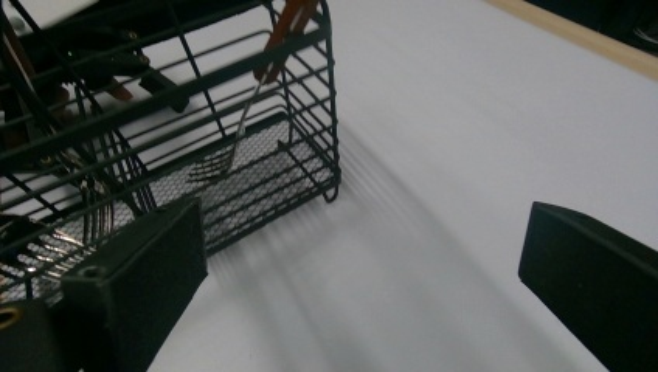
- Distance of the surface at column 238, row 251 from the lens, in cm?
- 21.9 cm
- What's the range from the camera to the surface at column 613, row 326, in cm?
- 6.5 cm
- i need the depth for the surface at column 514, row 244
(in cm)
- 21.0 cm
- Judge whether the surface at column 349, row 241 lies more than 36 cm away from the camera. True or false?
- false
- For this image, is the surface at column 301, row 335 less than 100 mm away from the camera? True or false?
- false
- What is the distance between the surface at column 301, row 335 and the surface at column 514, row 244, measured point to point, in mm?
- 141 mm
